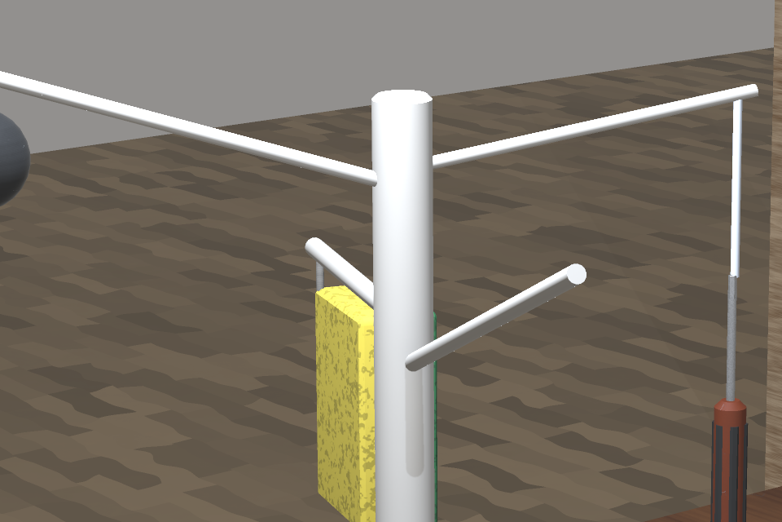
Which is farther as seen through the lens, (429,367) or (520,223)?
(520,223)

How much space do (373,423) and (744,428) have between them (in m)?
0.159

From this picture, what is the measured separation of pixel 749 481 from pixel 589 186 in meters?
1.733

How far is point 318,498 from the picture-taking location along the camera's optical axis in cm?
366.3

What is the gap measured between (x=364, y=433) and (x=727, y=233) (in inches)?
147.52

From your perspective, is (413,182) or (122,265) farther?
(122,265)

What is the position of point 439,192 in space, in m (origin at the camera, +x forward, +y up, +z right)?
(5.356, 0.119, 0.084)

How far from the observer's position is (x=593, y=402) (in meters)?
4.058

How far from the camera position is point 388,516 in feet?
4.170

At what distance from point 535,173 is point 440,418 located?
157.8 cm

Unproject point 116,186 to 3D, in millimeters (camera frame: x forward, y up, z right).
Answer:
(5432, 132, -486)

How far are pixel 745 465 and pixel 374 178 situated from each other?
0.710 feet

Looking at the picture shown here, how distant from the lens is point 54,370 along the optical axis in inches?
166.73

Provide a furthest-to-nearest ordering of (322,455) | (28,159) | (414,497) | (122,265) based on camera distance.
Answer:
(122,265)
(322,455)
(414,497)
(28,159)

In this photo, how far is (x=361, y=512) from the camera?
4.372 feet

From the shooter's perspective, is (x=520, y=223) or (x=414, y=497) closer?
(x=414, y=497)

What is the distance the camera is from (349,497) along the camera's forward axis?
1346mm

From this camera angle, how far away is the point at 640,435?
12.826ft

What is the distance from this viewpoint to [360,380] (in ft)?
4.327

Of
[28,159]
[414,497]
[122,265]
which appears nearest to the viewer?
[28,159]

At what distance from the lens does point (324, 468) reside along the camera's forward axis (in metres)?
1.377

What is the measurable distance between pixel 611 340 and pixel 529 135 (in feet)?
10.239

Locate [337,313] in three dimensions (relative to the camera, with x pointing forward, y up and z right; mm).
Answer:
(1339, -23, -23)
